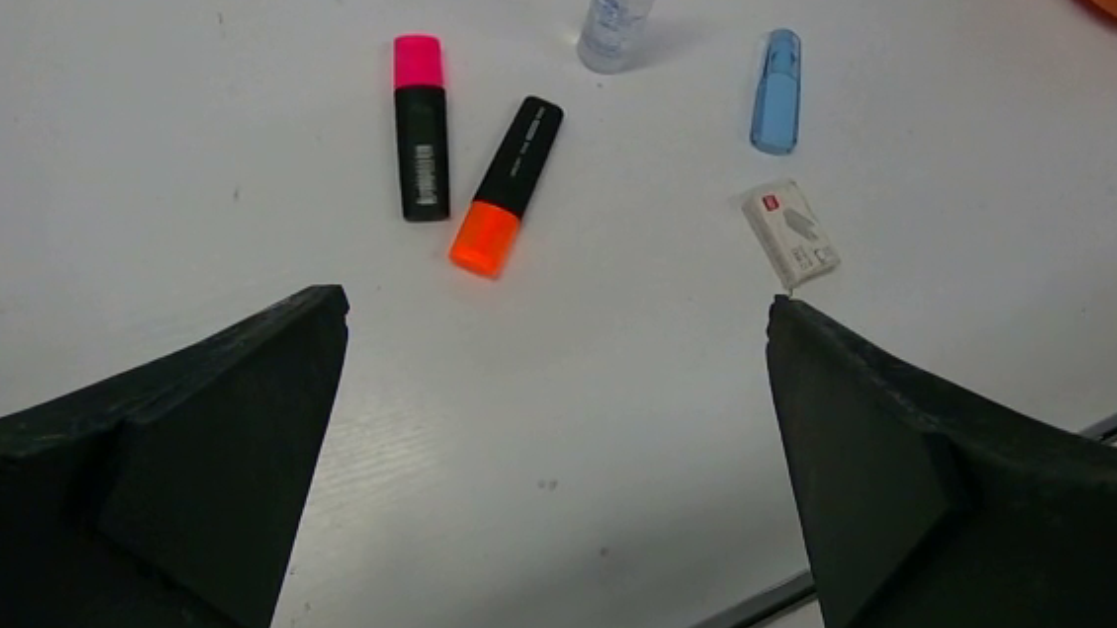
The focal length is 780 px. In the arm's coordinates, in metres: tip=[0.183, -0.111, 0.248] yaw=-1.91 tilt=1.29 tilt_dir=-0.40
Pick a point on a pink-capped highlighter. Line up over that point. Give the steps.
Pink-capped highlighter: at (418, 52)
Spot straight below the gripper: (472, 453)
Error right in the picture: about -0.044 m
Error up in the picture: about 0.205 m
Picture right, in the arm's axes = (cos(yaw), sin(yaw)) = (cos(-1.91), sin(-1.91)) = (-0.333, -0.943)
Picture up, in the arm's axes = (-sin(yaw), cos(yaw)) = (0.943, -0.333)
Move = error right * picture right + error up * picture up = -0.044 * (-0.333, -0.943) + 0.205 * (0.943, -0.333) = (0.208, -0.027) m
Target = tip + move = (0.183, -0.111) + (0.208, -0.027) = (0.391, -0.138) m
Distance to move = sqrt(0.208^2 + (-0.027)^2) = 0.210 m
Lined up to begin with (within 0.02 m)? 0.210 >= 0.02, so no
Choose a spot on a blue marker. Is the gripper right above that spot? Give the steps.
Blue marker: at (773, 127)
Spot straight below the gripper: (472, 453)
Error right in the picture: about 0.161 m
Error up in the picture: about 0.185 m
Picture right, in the arm's axes = (cos(yaw), sin(yaw)) = (cos(-1.91), sin(-1.91)) = (-0.333, -0.943)
Picture up, in the arm's axes = (-sin(yaw), cos(yaw)) = (0.943, -0.333)
Move = error right * picture right + error up * picture up = 0.161 * (-0.333, -0.943) + 0.185 * (0.943, -0.333) = (0.121, -0.213) m
Target = tip + move = (0.183, -0.111) + (0.121, -0.213) = (0.304, -0.324) m
Distance to move = sqrt(0.121^2 + (-0.213)^2) = 0.245 m
Lined up (within 0.02 m)? 0.245 >= 0.02, so no
